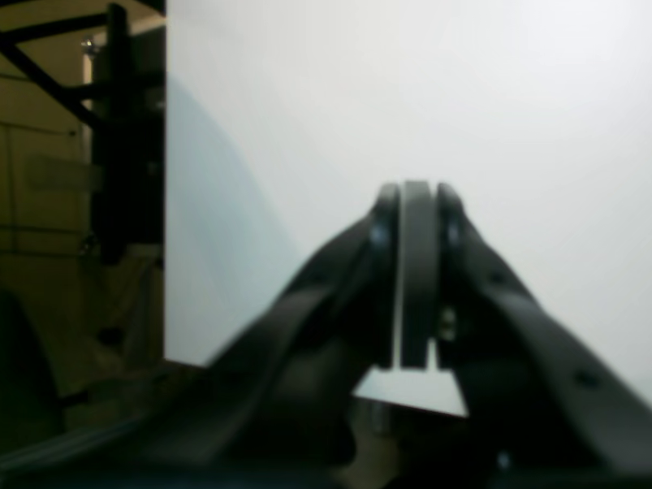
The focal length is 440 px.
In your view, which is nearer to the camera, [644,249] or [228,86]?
[644,249]

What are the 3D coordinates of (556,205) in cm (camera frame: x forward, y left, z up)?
(17.2, -9.7, 1.6)

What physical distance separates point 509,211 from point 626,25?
87 mm

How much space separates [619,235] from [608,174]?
2.5 centimetres

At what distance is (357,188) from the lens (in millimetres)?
240

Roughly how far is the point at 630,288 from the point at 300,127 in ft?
0.64

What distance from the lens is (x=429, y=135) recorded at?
21.2cm

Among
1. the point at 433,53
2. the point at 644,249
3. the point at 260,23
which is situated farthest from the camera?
the point at 260,23

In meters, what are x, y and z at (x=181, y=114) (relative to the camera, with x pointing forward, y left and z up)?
(0.339, 0.101, 0.094)

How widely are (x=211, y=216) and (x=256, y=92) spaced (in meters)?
0.09

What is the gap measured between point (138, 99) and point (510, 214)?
3.158 ft

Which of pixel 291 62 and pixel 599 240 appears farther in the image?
pixel 291 62

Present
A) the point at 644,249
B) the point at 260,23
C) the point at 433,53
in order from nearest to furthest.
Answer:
the point at 644,249
the point at 433,53
the point at 260,23

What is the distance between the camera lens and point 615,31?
0.515ft

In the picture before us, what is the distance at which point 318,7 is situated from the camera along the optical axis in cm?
25.9

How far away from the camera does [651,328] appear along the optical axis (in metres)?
0.15

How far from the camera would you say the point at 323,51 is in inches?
10.11

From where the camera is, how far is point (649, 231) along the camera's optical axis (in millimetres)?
149

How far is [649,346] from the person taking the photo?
0.15 metres

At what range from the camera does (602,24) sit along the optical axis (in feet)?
0.53

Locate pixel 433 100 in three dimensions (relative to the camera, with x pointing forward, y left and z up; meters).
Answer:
(0.211, -0.053, 0.071)

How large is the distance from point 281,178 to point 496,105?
0.14m

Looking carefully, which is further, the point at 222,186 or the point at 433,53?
the point at 222,186
